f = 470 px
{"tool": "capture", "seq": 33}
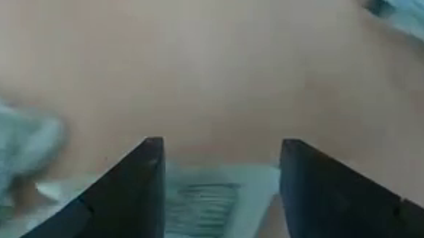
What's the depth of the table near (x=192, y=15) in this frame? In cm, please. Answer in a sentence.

The camera sees the table near (x=192, y=15) at a depth of 11.8 centimeters.

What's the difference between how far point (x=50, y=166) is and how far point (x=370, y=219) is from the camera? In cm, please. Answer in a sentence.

Point (x=50, y=166) is farther from the camera than point (x=370, y=219) by 5.2 centimeters.

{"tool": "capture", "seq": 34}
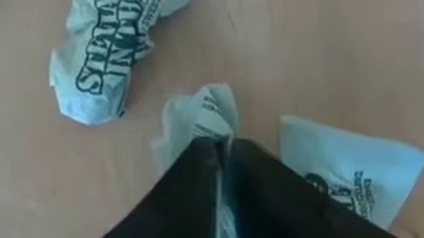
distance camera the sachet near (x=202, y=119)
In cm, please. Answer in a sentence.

The camera is separated from the sachet near (x=202, y=119) by 11.4 centimeters.

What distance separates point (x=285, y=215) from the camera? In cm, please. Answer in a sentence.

Point (x=285, y=215) sits 7.1 centimeters from the camera.

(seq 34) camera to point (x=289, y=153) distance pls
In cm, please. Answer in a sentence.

From where the picture was taken, point (x=289, y=153) is about 12.0 centimeters away.

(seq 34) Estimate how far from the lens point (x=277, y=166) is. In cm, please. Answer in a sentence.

Point (x=277, y=166) sits 9.2 centimeters from the camera.

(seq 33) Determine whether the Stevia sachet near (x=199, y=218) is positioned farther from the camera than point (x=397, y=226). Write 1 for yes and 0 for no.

1

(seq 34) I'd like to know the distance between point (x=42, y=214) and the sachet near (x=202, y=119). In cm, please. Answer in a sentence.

Going straight from point (x=42, y=214) to the sachet near (x=202, y=119) covers 4.8 centimeters.

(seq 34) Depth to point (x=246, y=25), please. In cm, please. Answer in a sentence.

In camera coordinates, point (x=246, y=25) has a depth of 11.9 centimeters.

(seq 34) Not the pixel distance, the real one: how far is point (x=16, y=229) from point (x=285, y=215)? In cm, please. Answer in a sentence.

A string stretched from point (x=16, y=229) to point (x=285, y=215) would measure 7.9 centimeters.

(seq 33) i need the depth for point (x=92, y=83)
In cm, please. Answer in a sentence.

The range from the camera to point (x=92, y=83) is 12.1 centimeters.

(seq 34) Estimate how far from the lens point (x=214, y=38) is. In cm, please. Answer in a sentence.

The estimated depth of point (x=214, y=38) from the camera is 11.9 centimeters.

